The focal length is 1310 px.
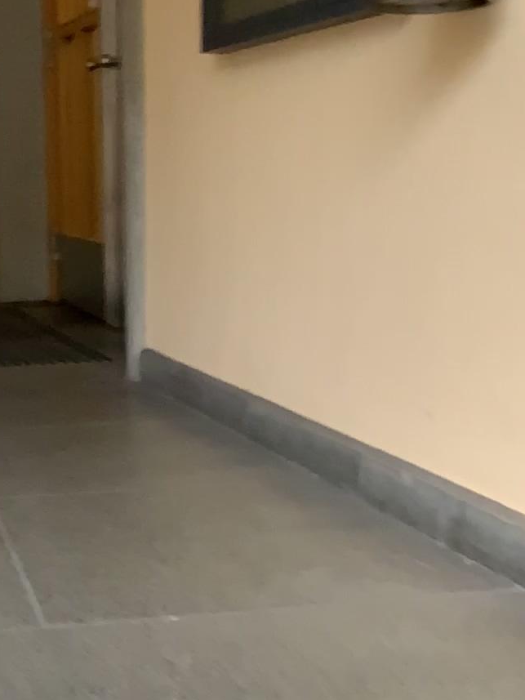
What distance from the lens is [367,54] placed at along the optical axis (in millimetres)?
2488

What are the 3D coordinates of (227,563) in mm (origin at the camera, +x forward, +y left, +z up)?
(2095, 57, -343)

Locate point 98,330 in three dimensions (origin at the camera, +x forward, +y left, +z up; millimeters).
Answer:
(4950, 623, 74)

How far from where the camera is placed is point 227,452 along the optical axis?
9.60 ft

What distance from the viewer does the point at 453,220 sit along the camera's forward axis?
221 centimetres

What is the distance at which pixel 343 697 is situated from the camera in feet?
5.15

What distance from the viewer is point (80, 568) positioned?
205 centimetres

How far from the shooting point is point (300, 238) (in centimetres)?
282

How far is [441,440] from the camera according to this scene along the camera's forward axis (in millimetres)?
2282

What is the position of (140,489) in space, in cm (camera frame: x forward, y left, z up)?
(256, 24, -28)

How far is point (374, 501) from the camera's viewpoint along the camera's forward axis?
2413 millimetres

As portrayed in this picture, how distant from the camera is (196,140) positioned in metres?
3.53
